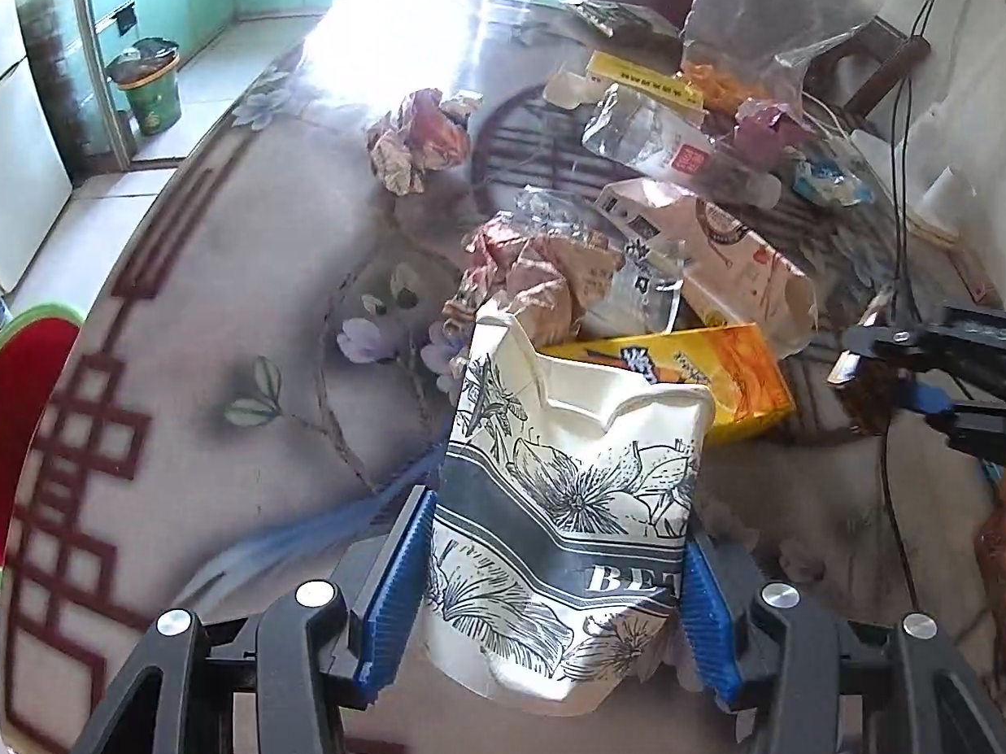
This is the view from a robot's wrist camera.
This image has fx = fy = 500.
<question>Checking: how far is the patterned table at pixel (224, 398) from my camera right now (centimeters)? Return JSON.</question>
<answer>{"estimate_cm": 21.8}</answer>
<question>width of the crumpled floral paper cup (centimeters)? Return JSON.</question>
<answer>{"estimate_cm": 5.4}</answer>
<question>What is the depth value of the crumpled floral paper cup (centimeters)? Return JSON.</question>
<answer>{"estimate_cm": 10.3}</answer>
